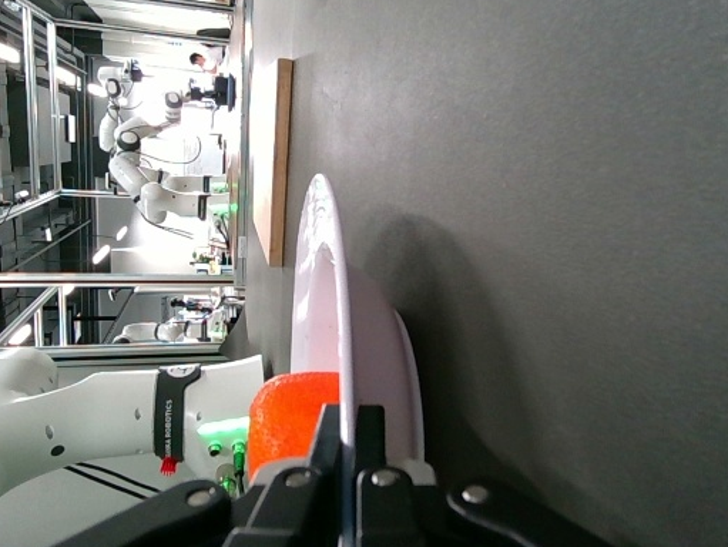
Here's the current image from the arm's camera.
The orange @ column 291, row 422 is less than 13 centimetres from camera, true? no
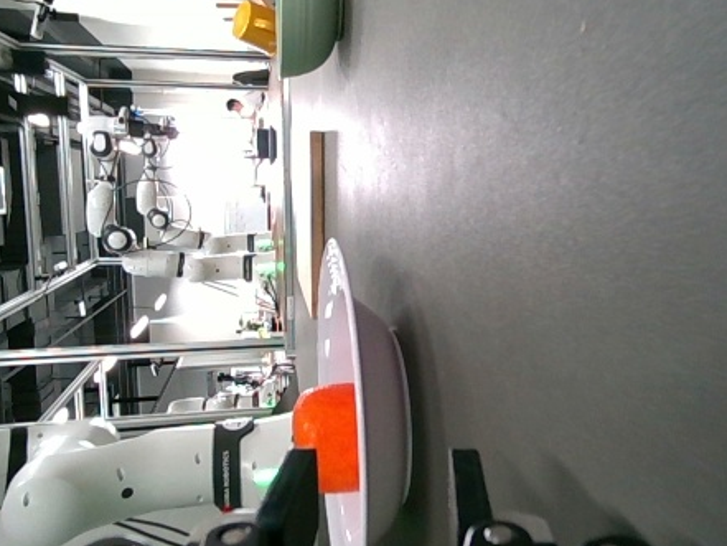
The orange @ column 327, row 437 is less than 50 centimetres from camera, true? yes
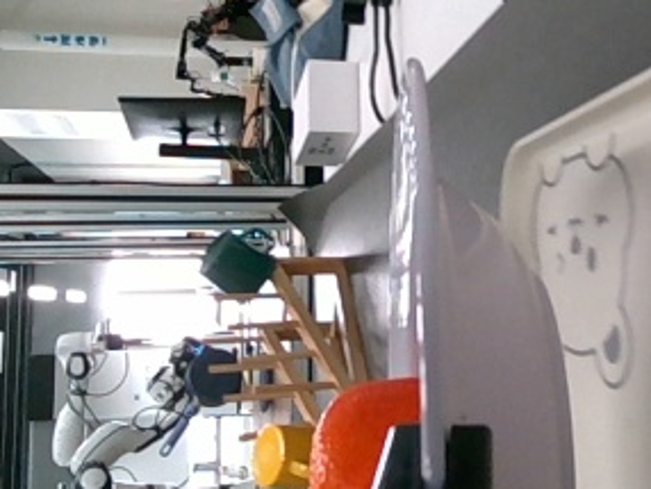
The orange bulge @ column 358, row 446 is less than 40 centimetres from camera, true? yes
